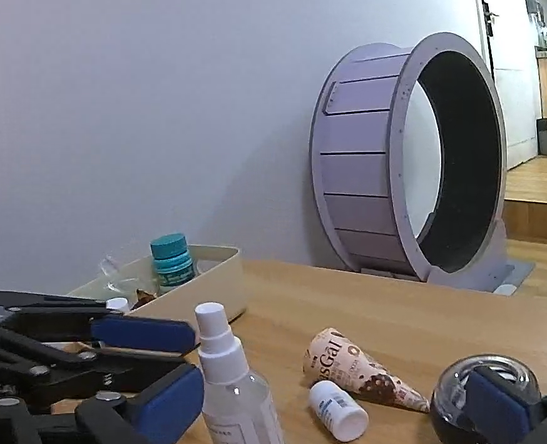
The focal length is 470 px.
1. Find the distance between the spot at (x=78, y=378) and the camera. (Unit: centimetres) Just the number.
16.6
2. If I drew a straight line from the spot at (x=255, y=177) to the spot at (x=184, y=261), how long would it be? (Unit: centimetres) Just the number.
82.3
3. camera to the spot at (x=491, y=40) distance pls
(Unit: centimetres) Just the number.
237.3
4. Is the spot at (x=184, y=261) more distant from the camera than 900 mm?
No
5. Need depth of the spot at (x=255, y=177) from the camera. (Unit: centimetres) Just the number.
134.9
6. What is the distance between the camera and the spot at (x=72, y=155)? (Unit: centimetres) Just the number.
99.4
